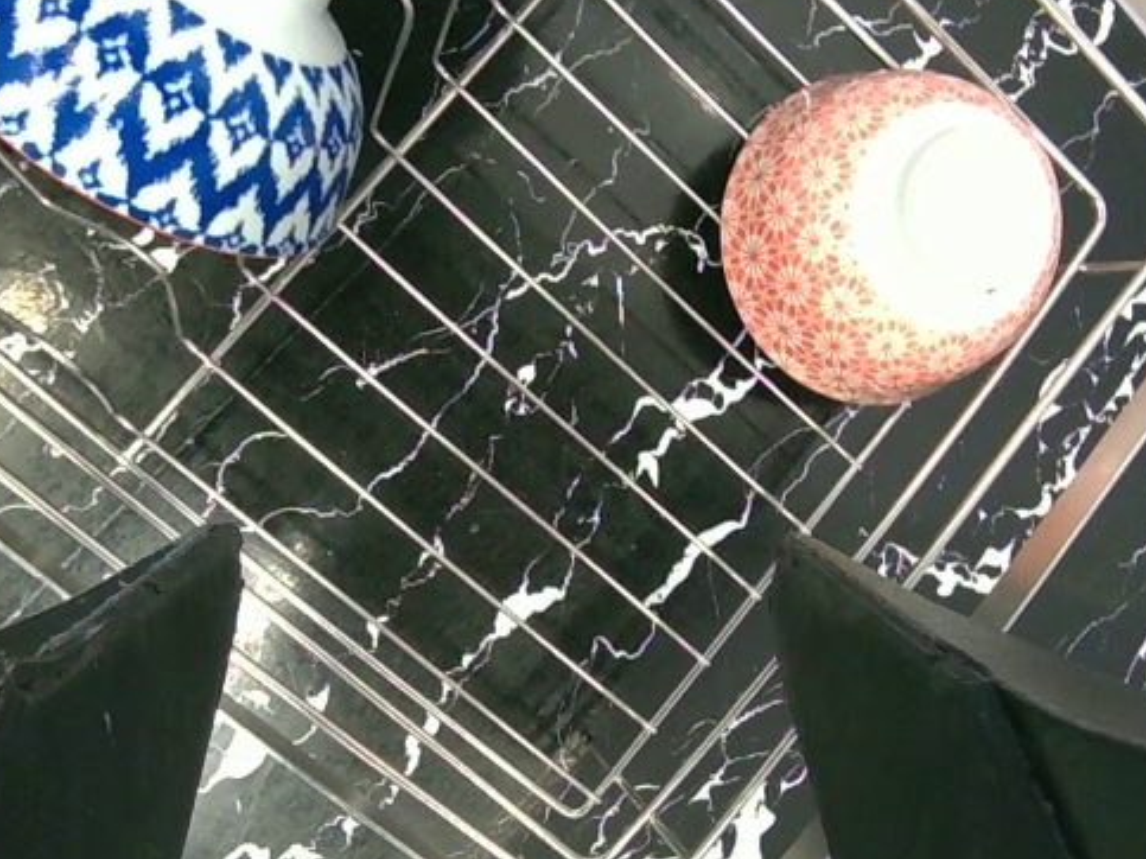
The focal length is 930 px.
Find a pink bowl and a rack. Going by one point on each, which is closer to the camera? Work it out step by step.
Pink bowl: at (890, 198), depth ≈ 27.5 cm
Rack: at (554, 803), depth ≈ 34.1 cm
Comparison: 27.5 < 34.1
Closer: pink bowl
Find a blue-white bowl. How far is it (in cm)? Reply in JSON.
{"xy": [131, 27], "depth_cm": 19.7}
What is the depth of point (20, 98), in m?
0.20
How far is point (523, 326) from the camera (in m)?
0.34
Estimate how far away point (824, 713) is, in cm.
12.3
